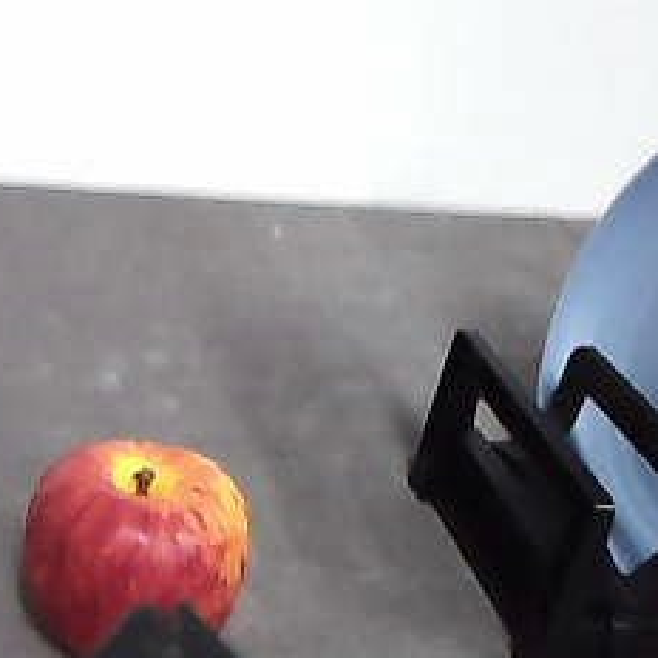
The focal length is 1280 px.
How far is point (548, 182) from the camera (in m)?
0.84
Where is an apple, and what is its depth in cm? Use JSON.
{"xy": [140, 540], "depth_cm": 39.8}
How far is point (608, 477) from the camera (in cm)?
51.9
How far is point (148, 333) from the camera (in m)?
0.63
